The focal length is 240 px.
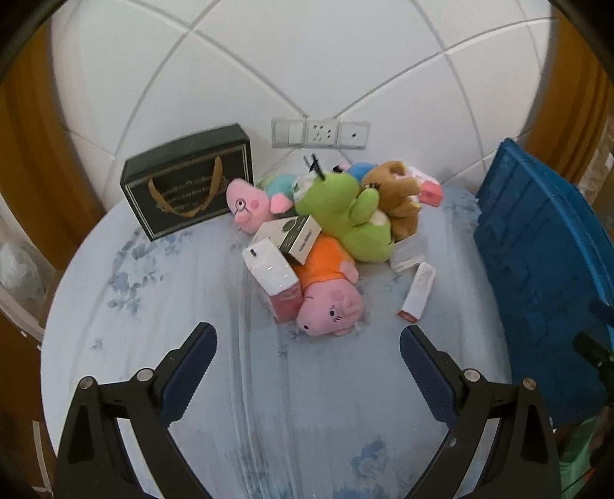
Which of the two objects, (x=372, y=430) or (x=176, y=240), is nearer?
(x=372, y=430)

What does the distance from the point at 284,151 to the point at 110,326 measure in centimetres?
59.6

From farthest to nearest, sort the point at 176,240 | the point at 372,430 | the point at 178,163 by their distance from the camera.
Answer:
1. the point at 176,240
2. the point at 178,163
3. the point at 372,430

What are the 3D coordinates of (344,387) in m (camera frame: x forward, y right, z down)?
(0.335, 0.063, 0.209)

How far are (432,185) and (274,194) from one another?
45.9cm

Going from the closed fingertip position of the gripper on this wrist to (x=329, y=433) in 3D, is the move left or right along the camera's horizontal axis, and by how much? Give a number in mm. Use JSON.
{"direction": "right", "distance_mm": 37}

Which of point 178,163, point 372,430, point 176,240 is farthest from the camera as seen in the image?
point 176,240

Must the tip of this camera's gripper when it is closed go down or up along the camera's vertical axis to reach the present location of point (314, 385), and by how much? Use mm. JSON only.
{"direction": "down", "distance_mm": 169}

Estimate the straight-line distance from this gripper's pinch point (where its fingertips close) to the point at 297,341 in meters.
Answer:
0.270

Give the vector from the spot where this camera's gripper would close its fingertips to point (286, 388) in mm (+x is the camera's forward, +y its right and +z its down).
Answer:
(199, -30, 171)

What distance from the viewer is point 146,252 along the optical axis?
461 mm

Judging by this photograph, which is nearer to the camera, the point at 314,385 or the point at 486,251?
the point at 314,385

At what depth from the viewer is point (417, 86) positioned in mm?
445

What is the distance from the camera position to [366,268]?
47.4cm

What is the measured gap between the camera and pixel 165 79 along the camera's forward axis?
0.362m

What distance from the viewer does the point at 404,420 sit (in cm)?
29.8

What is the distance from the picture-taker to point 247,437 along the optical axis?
273mm

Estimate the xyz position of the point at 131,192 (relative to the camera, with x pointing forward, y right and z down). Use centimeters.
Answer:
(36.5, -34.7, -12.9)

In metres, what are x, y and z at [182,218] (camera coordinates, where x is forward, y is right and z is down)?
(0.483, -0.280, -0.087)

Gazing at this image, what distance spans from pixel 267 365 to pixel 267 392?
4.5cm

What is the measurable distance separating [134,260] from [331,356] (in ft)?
1.551

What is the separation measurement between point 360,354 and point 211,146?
0.474 meters

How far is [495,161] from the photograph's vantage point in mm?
391

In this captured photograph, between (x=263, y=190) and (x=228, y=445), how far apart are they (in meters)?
0.490

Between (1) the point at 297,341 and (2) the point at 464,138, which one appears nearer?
(1) the point at 297,341

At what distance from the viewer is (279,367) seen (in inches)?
13.80

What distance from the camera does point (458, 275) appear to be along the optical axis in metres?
0.474
